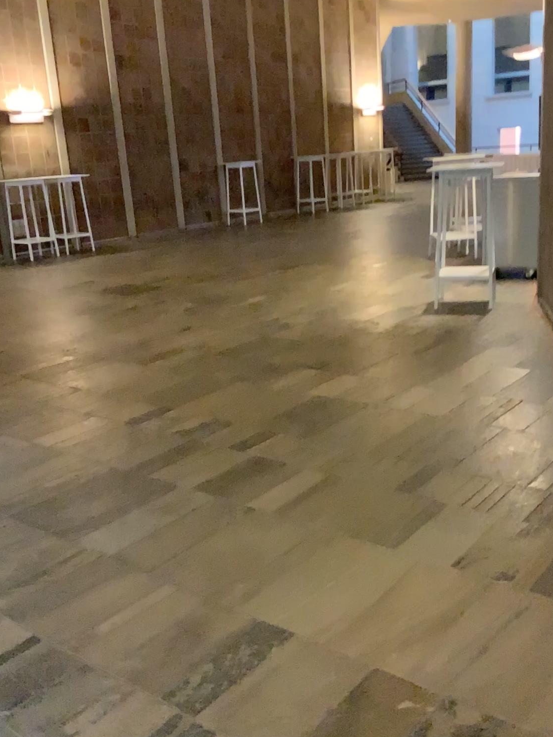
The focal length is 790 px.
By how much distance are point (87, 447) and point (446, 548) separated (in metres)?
2.03

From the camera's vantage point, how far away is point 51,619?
8.62ft

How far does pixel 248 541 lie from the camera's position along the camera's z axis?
3.09 meters

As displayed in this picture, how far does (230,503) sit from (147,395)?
165cm

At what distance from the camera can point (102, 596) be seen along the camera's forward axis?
275cm

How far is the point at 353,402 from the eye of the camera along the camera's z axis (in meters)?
4.59

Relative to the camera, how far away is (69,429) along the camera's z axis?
14.5ft

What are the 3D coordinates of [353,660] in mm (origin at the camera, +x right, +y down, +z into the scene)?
(226, 857, 2325)

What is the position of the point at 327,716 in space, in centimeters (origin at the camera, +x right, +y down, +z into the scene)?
(13, 92, 210)

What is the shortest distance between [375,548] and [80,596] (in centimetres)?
107

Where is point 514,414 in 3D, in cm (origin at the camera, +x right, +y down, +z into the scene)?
(127, 25, 422)

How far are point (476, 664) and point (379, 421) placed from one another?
2.08 meters

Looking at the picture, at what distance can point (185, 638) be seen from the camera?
249cm

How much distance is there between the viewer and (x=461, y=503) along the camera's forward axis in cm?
327

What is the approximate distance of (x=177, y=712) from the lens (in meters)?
2.15

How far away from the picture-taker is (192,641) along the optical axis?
8.09 feet
